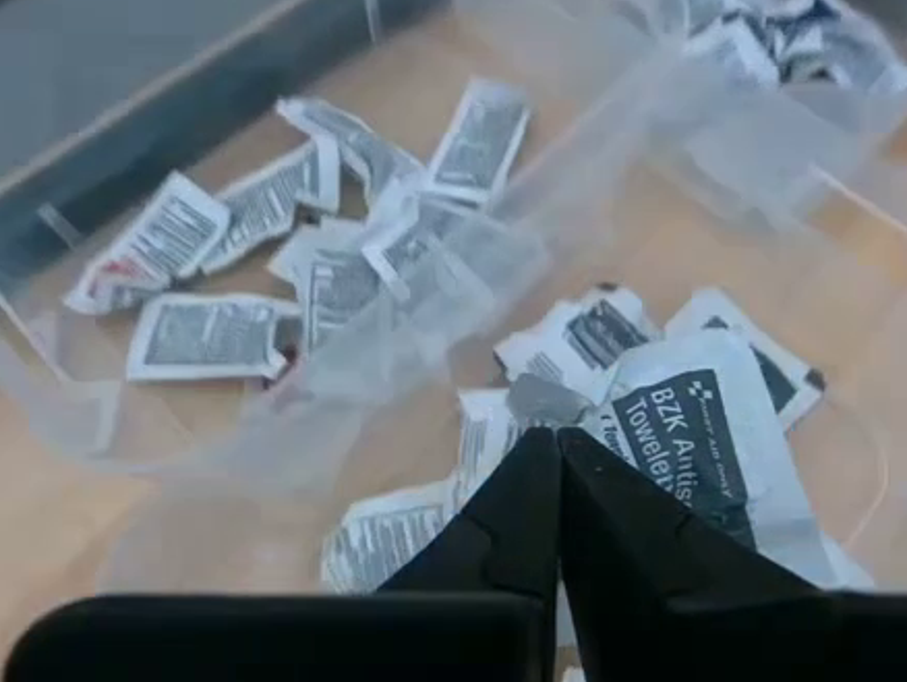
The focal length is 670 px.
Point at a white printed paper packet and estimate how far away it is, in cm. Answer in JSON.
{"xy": [206, 336], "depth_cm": 22.1}
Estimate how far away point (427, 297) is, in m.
0.227
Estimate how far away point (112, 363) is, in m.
0.222
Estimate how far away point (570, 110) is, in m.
0.270
